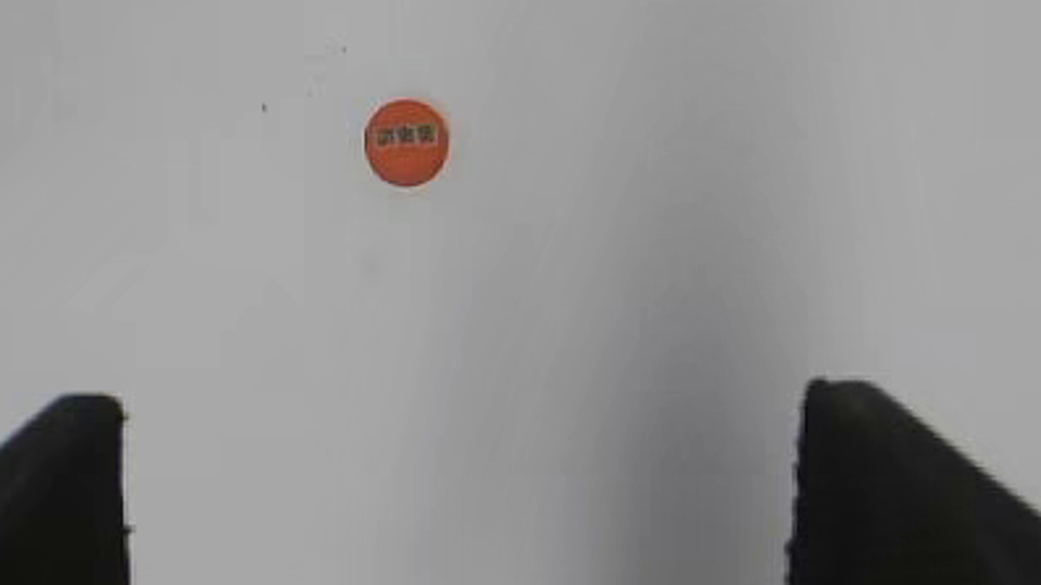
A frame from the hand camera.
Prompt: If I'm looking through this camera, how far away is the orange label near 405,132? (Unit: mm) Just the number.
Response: 459

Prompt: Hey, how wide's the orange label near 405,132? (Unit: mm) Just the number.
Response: 29

